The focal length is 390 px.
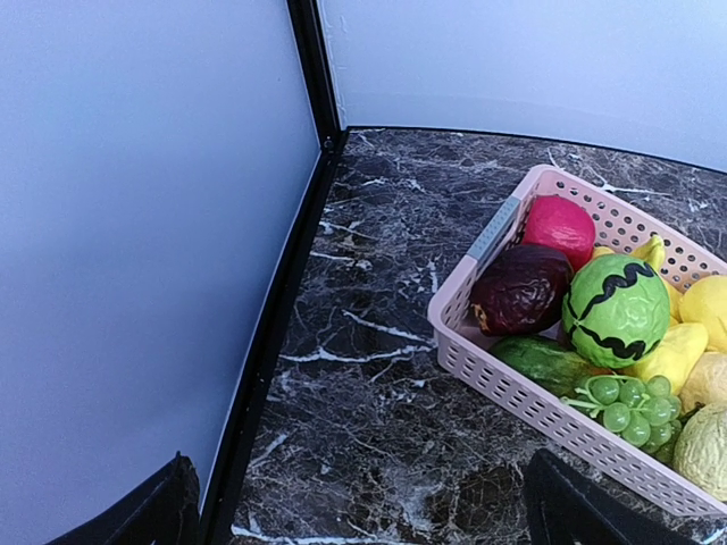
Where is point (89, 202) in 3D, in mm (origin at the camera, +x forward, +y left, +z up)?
(184, 150, 41)

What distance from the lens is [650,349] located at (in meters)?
0.200

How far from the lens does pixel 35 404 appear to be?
147 mm

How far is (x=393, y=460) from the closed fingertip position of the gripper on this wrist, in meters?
0.211

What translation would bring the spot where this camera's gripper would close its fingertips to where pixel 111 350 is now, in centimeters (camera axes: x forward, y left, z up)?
(11.4, 15.2, 0.7)

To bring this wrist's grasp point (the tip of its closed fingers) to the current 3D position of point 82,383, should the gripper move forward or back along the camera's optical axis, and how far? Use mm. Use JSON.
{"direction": "forward", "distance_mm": 89}

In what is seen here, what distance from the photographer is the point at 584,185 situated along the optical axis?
311 mm

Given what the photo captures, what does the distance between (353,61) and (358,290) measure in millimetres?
324

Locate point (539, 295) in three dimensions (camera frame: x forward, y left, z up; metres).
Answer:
(0.260, -0.134, -0.015)

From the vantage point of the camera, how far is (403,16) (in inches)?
16.31

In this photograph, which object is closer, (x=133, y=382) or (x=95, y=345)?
(x=95, y=345)

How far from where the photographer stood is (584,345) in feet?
0.724

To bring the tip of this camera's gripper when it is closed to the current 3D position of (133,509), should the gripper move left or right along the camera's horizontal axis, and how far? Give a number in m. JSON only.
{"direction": "left", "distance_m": 0.049}

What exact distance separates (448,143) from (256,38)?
27.9 centimetres

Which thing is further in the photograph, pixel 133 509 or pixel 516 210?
pixel 516 210

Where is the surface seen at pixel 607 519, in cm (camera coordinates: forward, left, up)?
(5.4, -4.9, -4.7)

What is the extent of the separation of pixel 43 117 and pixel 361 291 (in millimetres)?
301

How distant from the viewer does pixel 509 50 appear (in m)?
0.417

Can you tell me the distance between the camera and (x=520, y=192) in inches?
12.37

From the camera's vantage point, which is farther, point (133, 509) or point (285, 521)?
point (285, 521)

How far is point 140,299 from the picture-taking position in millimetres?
233

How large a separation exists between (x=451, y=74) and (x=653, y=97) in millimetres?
300

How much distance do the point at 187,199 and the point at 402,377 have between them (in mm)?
227

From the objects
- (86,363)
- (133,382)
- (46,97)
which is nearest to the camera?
(46,97)

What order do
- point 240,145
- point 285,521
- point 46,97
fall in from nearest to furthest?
point 46,97
point 285,521
point 240,145

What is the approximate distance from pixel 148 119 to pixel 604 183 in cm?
50.1

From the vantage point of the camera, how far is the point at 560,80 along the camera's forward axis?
1.403 feet
